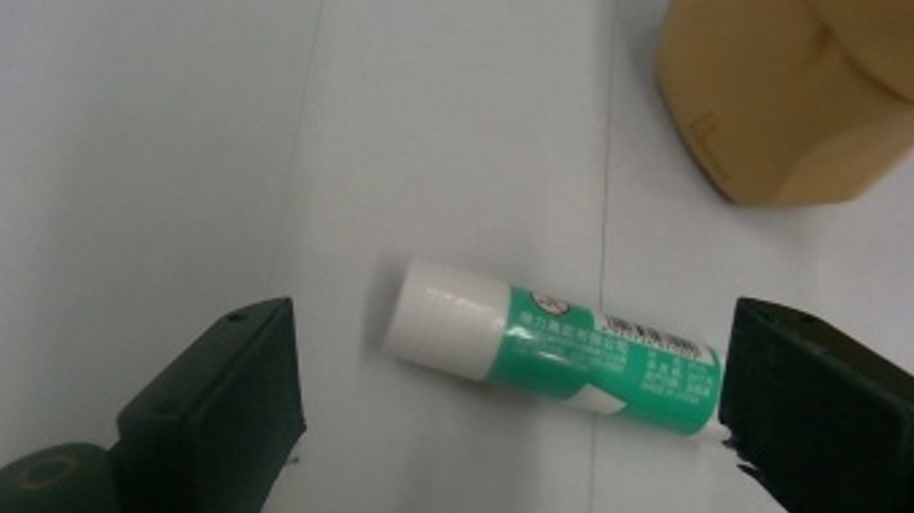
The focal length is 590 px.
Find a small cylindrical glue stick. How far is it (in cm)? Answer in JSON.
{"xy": [477, 329], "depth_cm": 13.5}
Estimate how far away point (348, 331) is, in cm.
15.3
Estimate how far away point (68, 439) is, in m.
0.136
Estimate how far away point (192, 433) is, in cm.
6.4
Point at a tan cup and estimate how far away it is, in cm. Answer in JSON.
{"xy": [818, 68], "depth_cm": 13.4}
